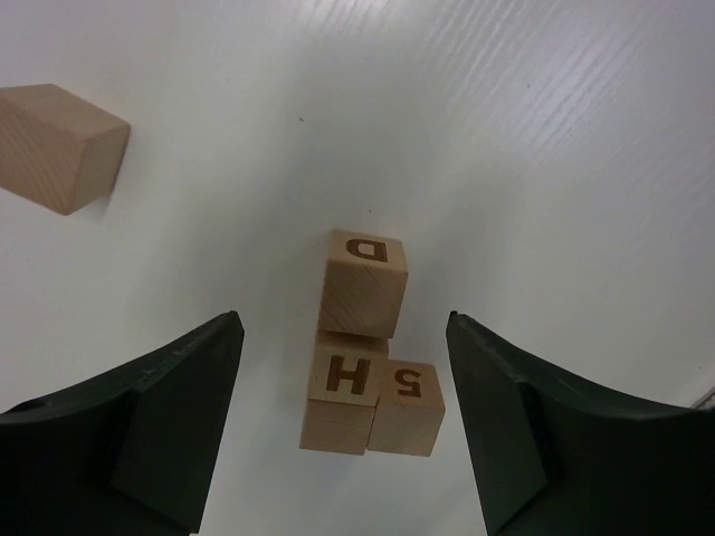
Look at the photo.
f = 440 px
Turn the picture a quarter turn counterclockwise: would the plain tan wood block at 63,145 be below or above the tan cube at 349,362? Answer: below
A vertical partition drawn in the image halfway between the plain tan wood block at 63,145 and the tan cube at 349,362 splits the picture in two. Which part holds the tan cube at 349,362: left or right? Answer: right
If the picture were flipped upside down, would the tan cube at 349,362 be below the plain tan wood block at 63,145? Answer: no
